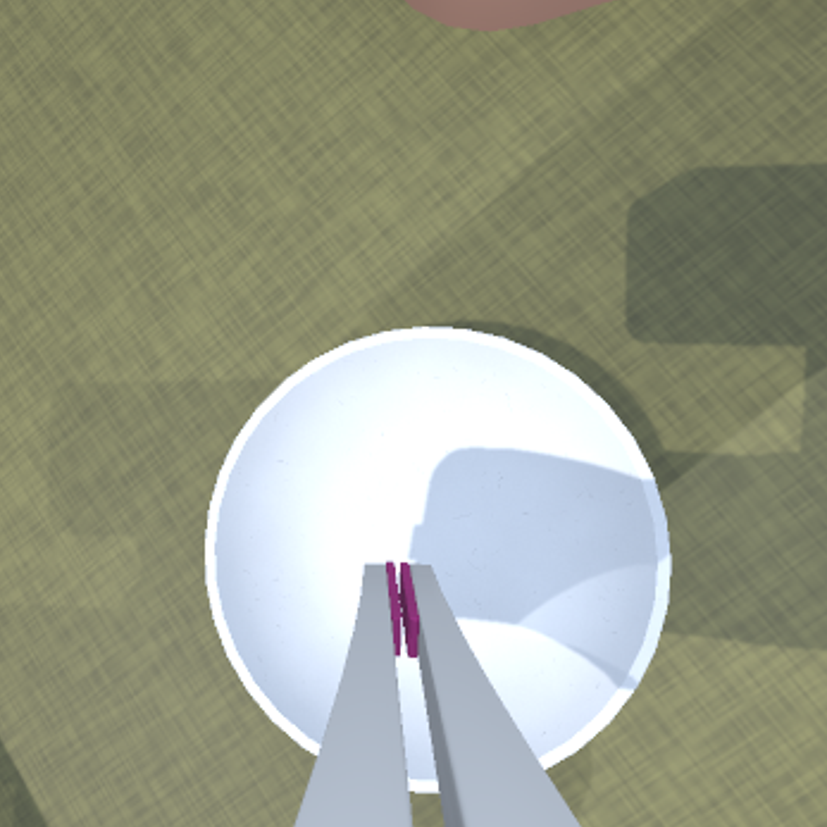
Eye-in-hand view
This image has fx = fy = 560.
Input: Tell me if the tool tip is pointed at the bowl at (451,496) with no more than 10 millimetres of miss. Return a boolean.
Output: false
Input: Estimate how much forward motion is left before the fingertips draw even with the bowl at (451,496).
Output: about 0.026 metres
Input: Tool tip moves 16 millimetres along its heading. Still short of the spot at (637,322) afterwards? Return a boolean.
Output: true
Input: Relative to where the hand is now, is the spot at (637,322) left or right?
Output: right
